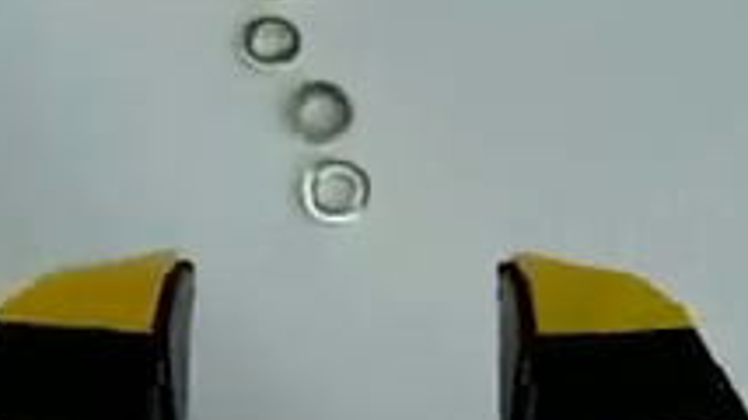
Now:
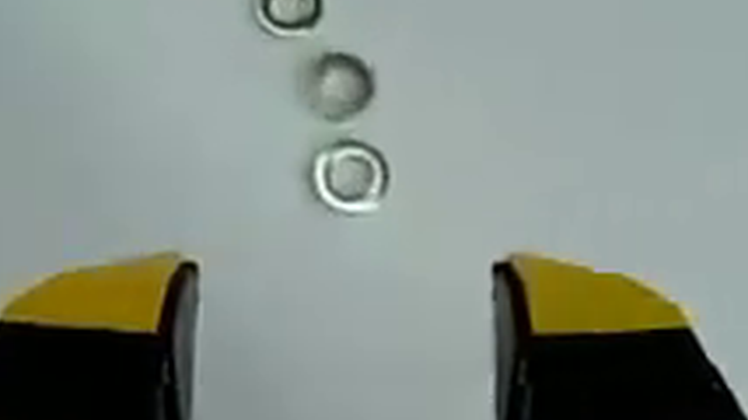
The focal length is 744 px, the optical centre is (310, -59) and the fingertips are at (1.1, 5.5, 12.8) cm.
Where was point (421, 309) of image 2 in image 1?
[410, 314]
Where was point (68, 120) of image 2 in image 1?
[68, 156]
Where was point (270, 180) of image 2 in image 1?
[258, 198]
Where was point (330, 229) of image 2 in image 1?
[317, 239]
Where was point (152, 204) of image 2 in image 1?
[150, 227]
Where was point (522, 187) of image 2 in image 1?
[496, 194]
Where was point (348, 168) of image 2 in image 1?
[332, 184]
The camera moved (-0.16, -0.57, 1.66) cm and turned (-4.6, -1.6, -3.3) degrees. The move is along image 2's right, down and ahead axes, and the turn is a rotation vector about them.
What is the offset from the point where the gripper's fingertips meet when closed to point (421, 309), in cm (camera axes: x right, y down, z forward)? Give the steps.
In image 1: (410, 314)
Lens distortion: large, but it has little effect on this depth
With the camera's turn undone = (410, 314) rotated by (4.6, 1.6, 3.3) degrees = (408, 249)
Shift in y = 249 - 309 = -60 px
Pixels from centre = 249 - (-59) = 308 px
Depth = (focal length * move down - pixels from centre * move ahead) / shift = (744 * (-0.57) - 308 * 1.66) / (-60) = (-424.08 - 511.28) / (-60) = -935.36 / (-60) = 15.6 cm
Right of the camera ≈ 2.6 cm
Down from the camera ≈ 8.5 cm
From the fingertips = (right, down, depth) - fingertips = (2.6, 8.5, 15.6) - (1.1, 5.5, 12.8) = (1.5, 3.0, 2.8) cm
Would the fingertips close on that exact spot? no
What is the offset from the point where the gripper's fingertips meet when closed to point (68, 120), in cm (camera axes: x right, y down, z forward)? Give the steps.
In image 1: (68, 156)
Lens distortion: too large to triangulate
Depth by eye ≈ 18.9 cm
Right of the camera ≈ -6.6 cm
Down from the camera ≈ 4.8 cm
From the fingertips = (right, down, depth) - fingertips = (-6.6, 4.8, 18.9) - (1.1, 5.5, 12.8) = (-7.7, -0.7, 6.1) cm
Would the fingertips close on that exact spot? no
